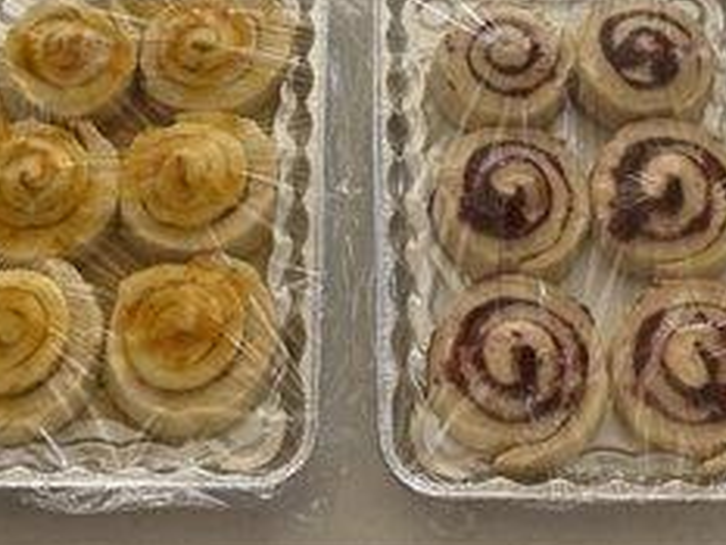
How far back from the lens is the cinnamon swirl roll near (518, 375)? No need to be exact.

Maybe 102 centimeters.

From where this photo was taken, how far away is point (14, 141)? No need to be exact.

The depth is 107 centimeters.

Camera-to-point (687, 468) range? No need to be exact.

Looks like 100 centimeters.

